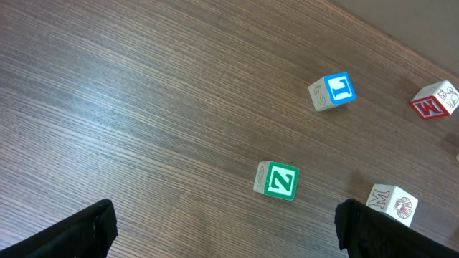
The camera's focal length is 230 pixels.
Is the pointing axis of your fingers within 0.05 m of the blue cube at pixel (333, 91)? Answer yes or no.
no
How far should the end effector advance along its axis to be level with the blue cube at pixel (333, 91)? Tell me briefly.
Around 0.159 m to go.
